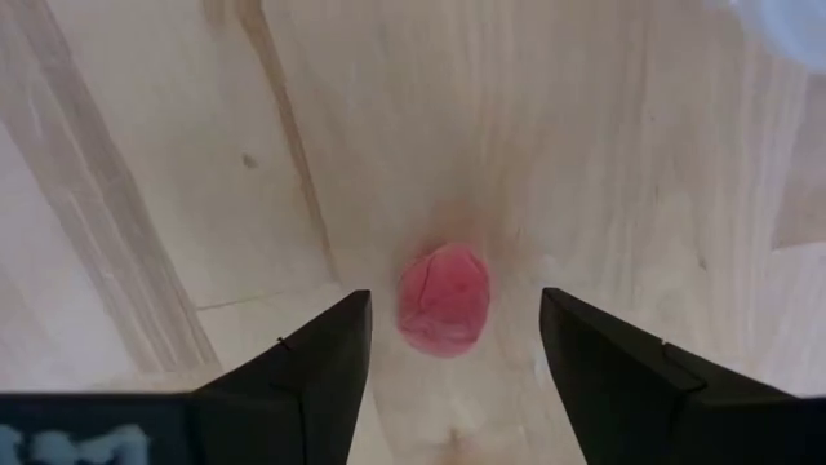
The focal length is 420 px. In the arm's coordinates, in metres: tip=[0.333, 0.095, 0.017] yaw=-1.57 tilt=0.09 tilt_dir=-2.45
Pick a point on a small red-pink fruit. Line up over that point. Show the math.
Small red-pink fruit: pixel (444, 291)
Spot straight below the gripper: (454, 305)
Gap right in the image ≈ -0.002 m
Gap up in the image ≈ 0.004 m
Image right, in the arm's axes = (cos(yaw), sin(yaw)) = (cos(-1.57), sin(-1.57)) = (0.001, -1.000)
Image up, in the arm's axes = (-sin(yaw), cos(yaw)) = (1.000, 0.001)
Move = gap right * image right + gap up * image up = -0.002 * (0.001, -1.000) + 0.004 * (1.000, 0.001) = (0.004, 0.002) m
New position = tip + move = (0.333, 0.095) + (0.004, 0.002) = (0.337, 0.097) m
Length of the move = sqrt(0.004^2 + 0.002^2) = 0.004 m
Lined up before moving (within 0.02 m)? 0.004 < 0.02, so yes
